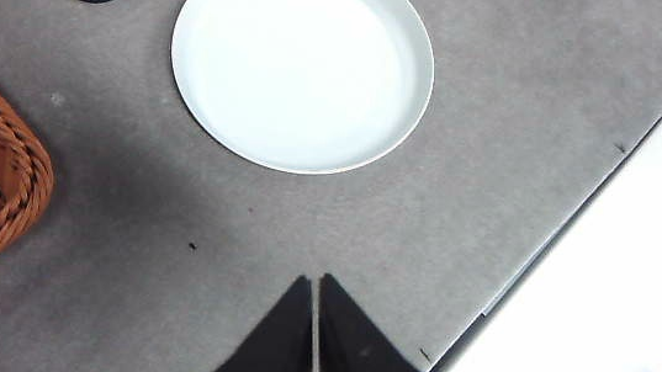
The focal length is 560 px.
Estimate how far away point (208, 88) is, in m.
0.395
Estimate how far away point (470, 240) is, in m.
0.383
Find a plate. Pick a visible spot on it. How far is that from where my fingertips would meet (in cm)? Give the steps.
Where the fingertips would meet: at (320, 291), depth ~ 12.3 cm
Plate: at (301, 57), depth ~ 41.7 cm
Forward = object depth - fingertip depth = 41.7 - 12.3 = 29.4 cm
Right of the fingertips ~ -1.2 cm
Down from the fingertips ~ -10.4 cm
Total distance = sqrt(forward**2 + right**2 + down**2) = sqrt(29.4**2 + (-1.2)**2 + (-10.4)**2) = 31.2 cm
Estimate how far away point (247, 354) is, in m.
0.088
